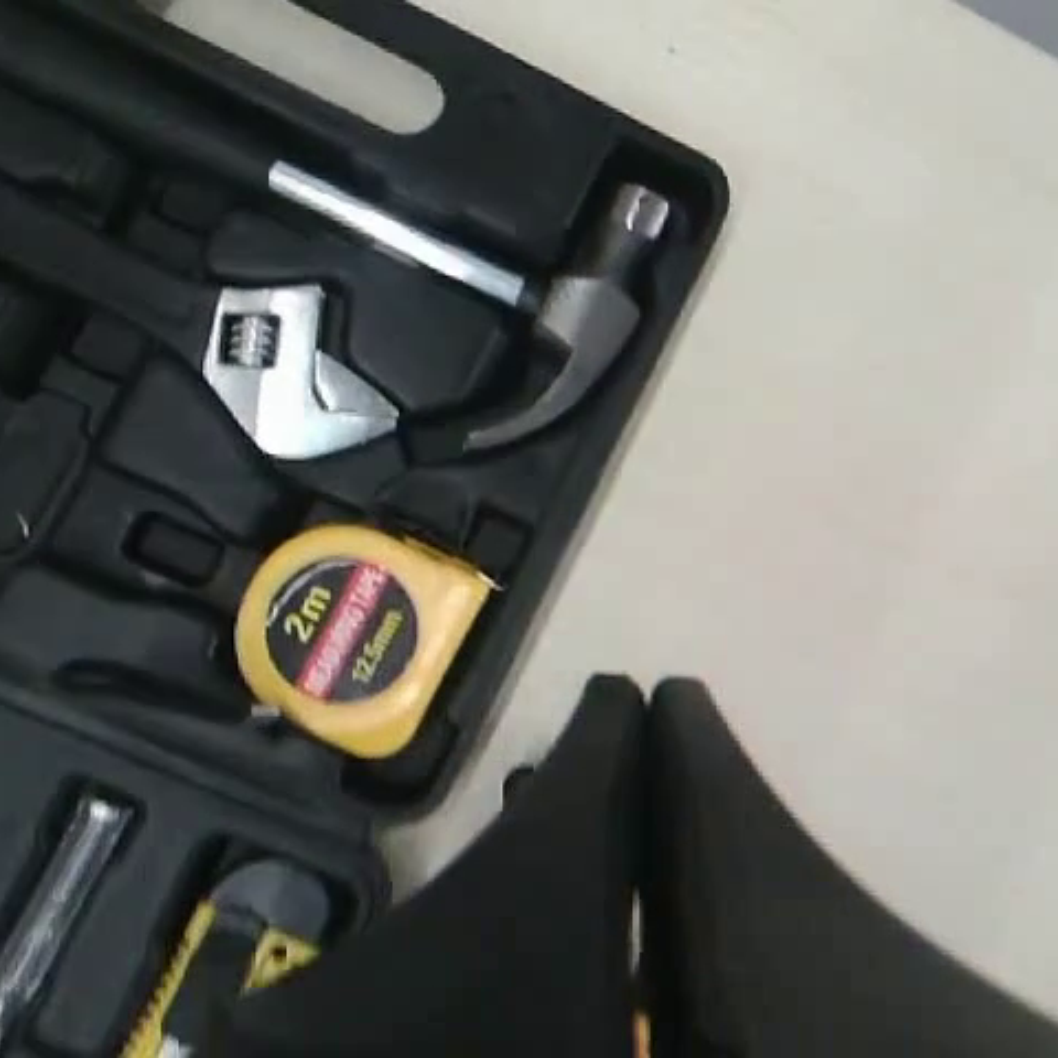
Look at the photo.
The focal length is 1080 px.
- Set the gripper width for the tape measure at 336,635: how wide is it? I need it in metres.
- Roughly 0.055 metres.
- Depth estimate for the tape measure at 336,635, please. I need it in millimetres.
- Roughly 281 millimetres.
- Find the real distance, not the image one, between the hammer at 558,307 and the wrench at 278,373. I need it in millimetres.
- Roughly 78 millimetres.
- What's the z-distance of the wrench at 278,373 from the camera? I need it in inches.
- Roughly 11.5 inches.
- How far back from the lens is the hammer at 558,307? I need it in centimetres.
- Roughly 30.5 centimetres.
